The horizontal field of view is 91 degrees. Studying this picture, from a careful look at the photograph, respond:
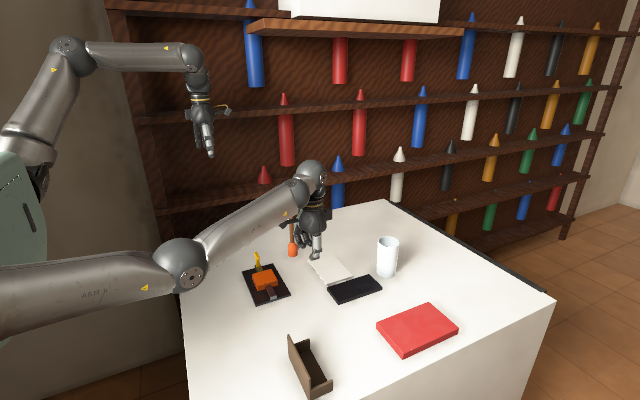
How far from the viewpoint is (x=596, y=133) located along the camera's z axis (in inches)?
96.81

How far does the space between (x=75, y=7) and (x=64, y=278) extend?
3.744 feet

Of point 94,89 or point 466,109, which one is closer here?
point 94,89

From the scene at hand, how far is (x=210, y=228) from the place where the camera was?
0.613 metres

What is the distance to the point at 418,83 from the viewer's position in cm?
170.7

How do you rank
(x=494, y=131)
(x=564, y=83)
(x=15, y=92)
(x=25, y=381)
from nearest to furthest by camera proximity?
1. (x=15, y=92)
2. (x=25, y=381)
3. (x=494, y=131)
4. (x=564, y=83)

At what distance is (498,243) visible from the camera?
2.398m

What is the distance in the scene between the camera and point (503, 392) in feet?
3.281

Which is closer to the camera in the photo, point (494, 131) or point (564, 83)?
point (494, 131)

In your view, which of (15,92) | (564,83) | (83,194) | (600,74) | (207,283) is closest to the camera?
(207,283)

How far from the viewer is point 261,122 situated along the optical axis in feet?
4.645

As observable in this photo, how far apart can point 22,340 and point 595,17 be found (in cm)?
377.5

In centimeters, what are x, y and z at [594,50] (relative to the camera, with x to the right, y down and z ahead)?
(190.6, -103.8, 218.6)

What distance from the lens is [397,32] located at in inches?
48.79

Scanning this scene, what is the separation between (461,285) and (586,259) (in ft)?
7.789

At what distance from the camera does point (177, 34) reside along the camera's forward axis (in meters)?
1.165

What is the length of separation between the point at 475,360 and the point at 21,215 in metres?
1.064

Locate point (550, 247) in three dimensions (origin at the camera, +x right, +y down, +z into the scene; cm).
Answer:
(201.8, 41.6, 275.6)

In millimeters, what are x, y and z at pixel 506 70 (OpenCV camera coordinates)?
(1146, -796, 1934)

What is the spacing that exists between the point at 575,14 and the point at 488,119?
34.87 inches

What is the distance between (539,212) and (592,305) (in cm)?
87.7

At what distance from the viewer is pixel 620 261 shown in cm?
255.5

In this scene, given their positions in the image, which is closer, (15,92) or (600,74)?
(15,92)
